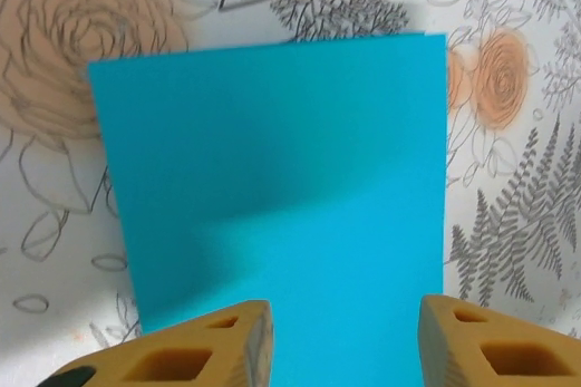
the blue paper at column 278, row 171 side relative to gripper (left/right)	Left.
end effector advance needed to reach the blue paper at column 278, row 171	0.03 m.
